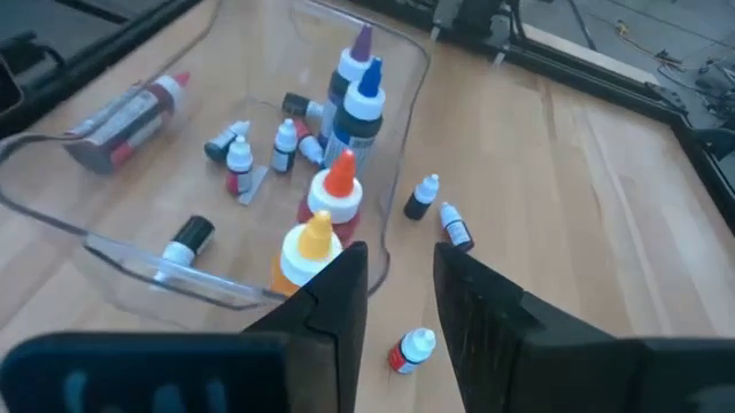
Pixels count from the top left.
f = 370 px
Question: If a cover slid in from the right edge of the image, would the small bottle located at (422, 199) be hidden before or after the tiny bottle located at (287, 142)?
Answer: before

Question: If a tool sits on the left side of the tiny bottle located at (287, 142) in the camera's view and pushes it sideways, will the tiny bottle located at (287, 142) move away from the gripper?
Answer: no

